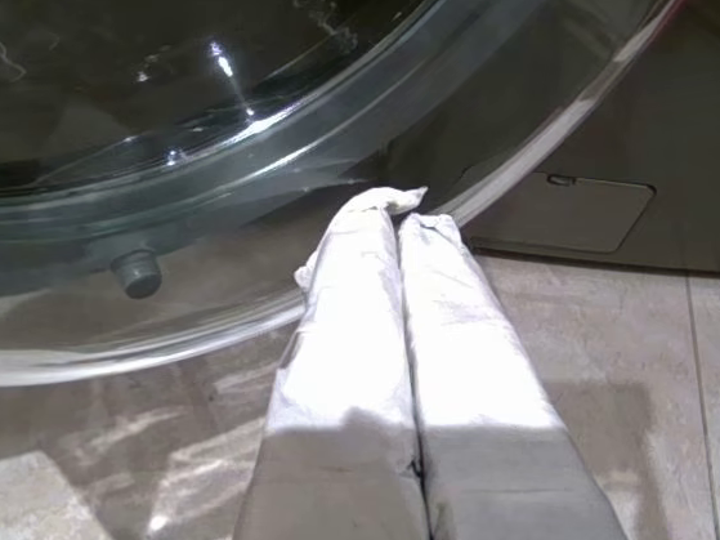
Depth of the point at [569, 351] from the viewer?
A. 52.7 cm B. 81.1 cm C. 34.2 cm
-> B
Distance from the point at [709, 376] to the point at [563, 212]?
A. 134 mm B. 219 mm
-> B
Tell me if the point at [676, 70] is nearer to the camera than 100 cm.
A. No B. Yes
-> B
